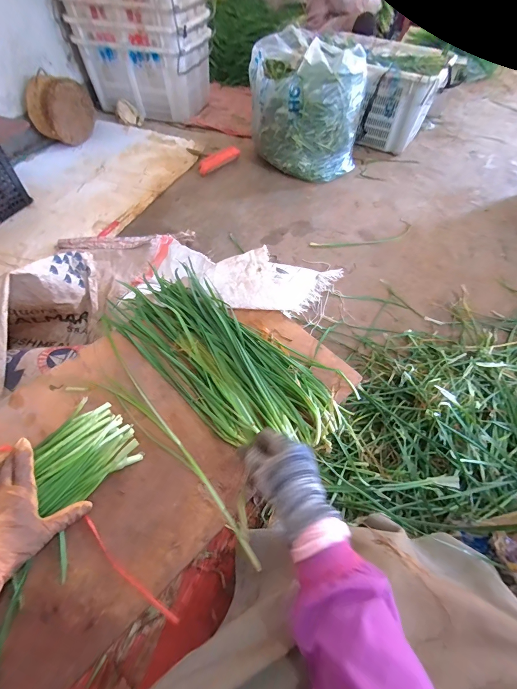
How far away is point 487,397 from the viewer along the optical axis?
2.866ft

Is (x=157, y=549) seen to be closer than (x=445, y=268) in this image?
Yes

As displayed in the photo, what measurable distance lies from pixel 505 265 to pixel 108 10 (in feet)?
7.783

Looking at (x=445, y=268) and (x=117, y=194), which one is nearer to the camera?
(x=445, y=268)

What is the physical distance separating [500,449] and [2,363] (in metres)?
1.290

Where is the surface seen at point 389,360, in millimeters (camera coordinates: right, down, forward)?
(407, 50, 974)

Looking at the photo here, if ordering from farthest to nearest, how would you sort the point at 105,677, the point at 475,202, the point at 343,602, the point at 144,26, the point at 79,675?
the point at 144,26, the point at 475,202, the point at 105,677, the point at 79,675, the point at 343,602

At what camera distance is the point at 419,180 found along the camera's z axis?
1619mm

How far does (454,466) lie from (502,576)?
0.375 m

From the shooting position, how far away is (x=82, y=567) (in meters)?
0.406

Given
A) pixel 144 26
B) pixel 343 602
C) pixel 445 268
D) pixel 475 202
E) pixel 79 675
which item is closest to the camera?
pixel 343 602

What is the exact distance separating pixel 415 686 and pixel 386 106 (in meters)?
2.095

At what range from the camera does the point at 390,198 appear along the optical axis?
1529mm

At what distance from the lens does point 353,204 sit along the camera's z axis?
4.861ft

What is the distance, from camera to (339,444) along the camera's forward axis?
815mm

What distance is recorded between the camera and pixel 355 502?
2.442ft

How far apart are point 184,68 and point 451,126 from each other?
69.96 inches

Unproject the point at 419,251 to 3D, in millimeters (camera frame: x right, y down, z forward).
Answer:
(659, -380, 1281)

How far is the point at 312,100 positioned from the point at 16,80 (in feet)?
5.615

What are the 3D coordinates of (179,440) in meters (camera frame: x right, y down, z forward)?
(-0.123, 0.148, 0.484)

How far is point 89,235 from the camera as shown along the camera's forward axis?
52.85 inches

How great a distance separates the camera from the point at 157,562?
411mm

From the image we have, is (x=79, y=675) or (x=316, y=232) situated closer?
(x=79, y=675)
